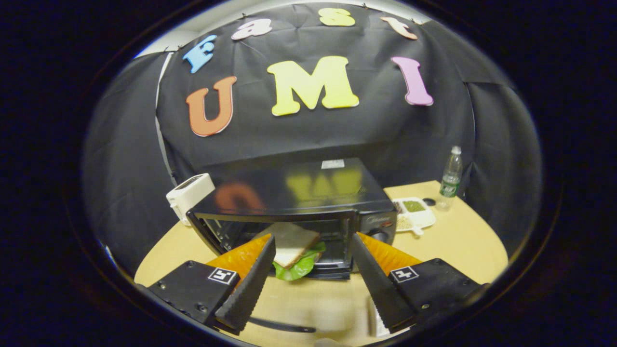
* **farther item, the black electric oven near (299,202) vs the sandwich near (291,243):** the sandwich
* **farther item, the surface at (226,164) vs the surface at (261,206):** the surface at (226,164)
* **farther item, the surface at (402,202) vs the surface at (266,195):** the surface at (402,202)
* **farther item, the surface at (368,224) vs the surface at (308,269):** the surface at (308,269)
